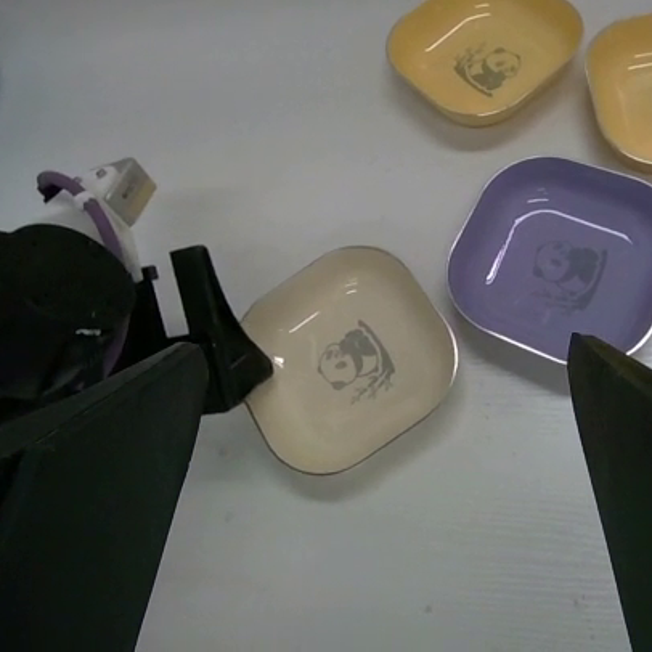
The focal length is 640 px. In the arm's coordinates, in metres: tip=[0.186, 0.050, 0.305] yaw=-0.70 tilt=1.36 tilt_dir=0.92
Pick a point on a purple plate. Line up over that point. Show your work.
Purple plate: at (567, 246)
Where the gripper would land: (500, 509)
Error right in the picture ~ 0.061 m
Error up in the picture ~ 0.177 m
Picture right, in the arm's axes = (cos(yaw), sin(yaw)) = (cos(-0.70), sin(-0.70)) = (0.765, -0.644)
Picture up, in the arm's axes = (-sin(yaw), cos(yaw)) = (0.644, 0.765)
Move = error right * picture right + error up * picture up = 0.061 * (0.765, -0.644) + 0.177 * (0.644, 0.765) = (0.161, 0.096) m
Target = tip + move = (0.186, 0.050) + (0.161, 0.096) = (0.347, 0.146) m
Distance to move = sqrt(0.161**2 + 0.096**2) = 0.187 m
Lined up already (within 0.02 m)? 0.187 >= 0.02, so no
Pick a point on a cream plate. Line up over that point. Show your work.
Cream plate: at (363, 354)
Where the gripper would land: (500, 509)
Error right in the picture ~ -0.091 m
Error up in the picture ~ 0.109 m
Picture right, in the arm's axes = (cos(yaw), sin(yaw)) = (cos(-0.70), sin(-0.70)) = (0.765, -0.644)
Picture up, in the arm's axes = (-sin(yaw), cos(yaw)) = (0.644, 0.765)
Move = error right * picture right + error up * picture up = -0.091 * (0.765, -0.644) + 0.109 * (0.644, 0.765) = (0.001, 0.142) m
Target = tip + move = (0.186, 0.050) + (0.001, 0.142) = (0.187, 0.192) m
Distance to move = sqrt(0.001**2 + 0.142**2) = 0.142 m
Lined up already (within 0.02 m)? 0.142 >= 0.02, so no
